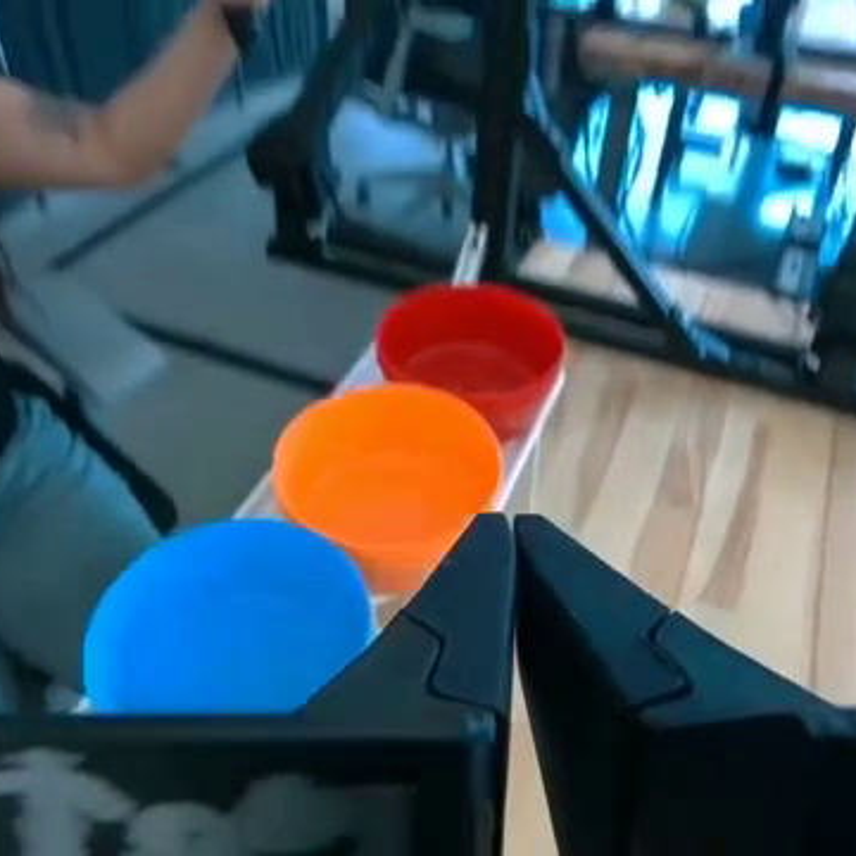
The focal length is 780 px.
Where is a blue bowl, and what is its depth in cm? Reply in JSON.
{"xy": [234, 617], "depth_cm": 37.7}
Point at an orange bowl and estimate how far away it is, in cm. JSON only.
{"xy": [388, 452], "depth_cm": 46.1}
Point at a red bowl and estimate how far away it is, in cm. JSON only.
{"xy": [471, 341], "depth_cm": 55.1}
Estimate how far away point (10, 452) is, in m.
0.834
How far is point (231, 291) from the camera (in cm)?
235.8
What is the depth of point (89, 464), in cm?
92.1
